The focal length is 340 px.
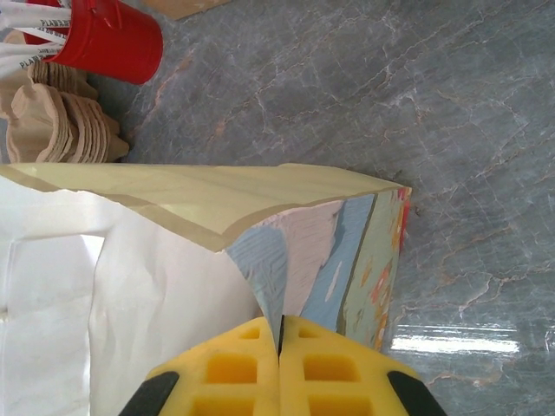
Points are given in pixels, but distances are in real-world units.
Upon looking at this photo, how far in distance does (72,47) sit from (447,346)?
47.1 centimetres

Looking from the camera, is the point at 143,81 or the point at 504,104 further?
the point at 143,81

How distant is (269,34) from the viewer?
359 mm

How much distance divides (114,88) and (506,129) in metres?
0.487

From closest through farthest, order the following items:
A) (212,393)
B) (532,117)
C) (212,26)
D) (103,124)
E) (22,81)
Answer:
(212,393)
(532,117)
(212,26)
(103,124)
(22,81)

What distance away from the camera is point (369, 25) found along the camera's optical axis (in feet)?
1.014

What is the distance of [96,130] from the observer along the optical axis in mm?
410

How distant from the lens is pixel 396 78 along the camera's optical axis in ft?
0.991

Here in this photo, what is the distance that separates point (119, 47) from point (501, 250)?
17.37 inches

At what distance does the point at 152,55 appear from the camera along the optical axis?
0.426 meters

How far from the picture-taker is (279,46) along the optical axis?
1.164 ft

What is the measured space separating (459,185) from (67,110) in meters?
0.435

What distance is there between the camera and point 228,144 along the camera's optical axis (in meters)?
0.396

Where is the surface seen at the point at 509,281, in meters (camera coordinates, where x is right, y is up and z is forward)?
(0.186, -0.062, 0.273)

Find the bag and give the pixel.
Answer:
[260,195]

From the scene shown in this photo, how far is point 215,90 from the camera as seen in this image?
1.310 ft

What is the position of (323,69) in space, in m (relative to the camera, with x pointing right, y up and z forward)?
(0.042, 0.134, 0.334)

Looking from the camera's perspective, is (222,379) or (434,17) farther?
(434,17)
